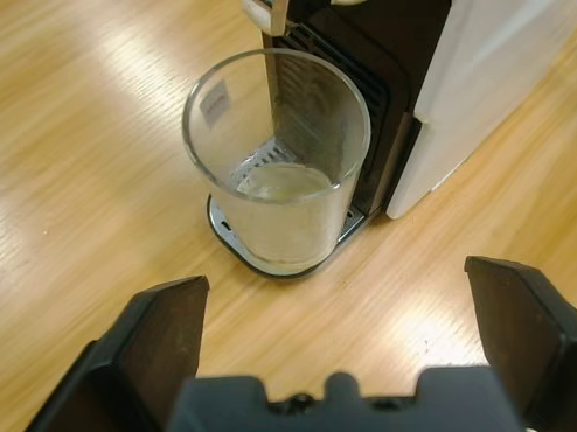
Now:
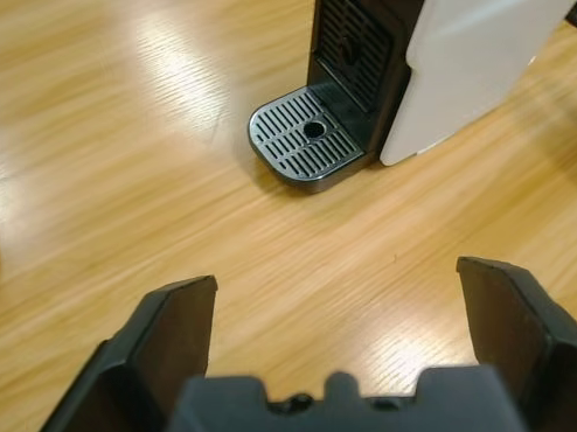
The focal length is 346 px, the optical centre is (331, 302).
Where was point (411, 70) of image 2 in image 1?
[422, 124]
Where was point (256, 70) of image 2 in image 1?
hidden
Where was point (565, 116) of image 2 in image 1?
out of view
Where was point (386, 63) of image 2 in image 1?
[383, 116]
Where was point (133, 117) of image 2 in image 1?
[67, 218]
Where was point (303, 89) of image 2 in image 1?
[272, 141]
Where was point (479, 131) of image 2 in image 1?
[506, 138]
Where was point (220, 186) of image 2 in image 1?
hidden
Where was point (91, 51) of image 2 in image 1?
[2, 138]
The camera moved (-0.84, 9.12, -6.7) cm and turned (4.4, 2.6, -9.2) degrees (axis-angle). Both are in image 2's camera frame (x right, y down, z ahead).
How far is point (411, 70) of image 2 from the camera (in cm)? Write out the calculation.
In image 1: (422, 124)
Lens distortion: small
Without the rotation = (422, 124) rotated by (-4.4, -2.6, 9.2) degrees = (427, 173)
Parallax in y = 173 − 70 = 103 px
Pixels from centre = 173 − 302 = -129 px
Depth = (focal length × move down − pixels from centre × move ahead) ÷ parallax = (346 × 9.12 − (-129) × (-6.7)) ÷ 103 = (3155.52 − 864.3) ÷ 103 = 2291.22 ÷ 103 = 22.2 cm
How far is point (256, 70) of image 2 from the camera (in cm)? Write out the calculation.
In image 1: hidden, so can't triangulate
Depth ≈ 33.4 cm
